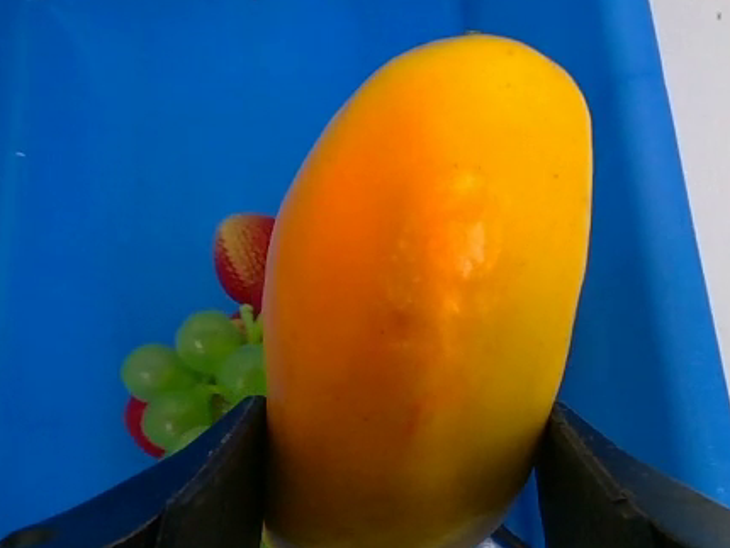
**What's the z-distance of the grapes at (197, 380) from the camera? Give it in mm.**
204

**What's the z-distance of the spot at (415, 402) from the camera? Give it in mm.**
111

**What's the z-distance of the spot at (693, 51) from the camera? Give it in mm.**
349

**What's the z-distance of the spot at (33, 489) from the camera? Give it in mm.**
290

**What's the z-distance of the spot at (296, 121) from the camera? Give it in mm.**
347

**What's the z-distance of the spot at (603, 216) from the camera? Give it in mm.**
208

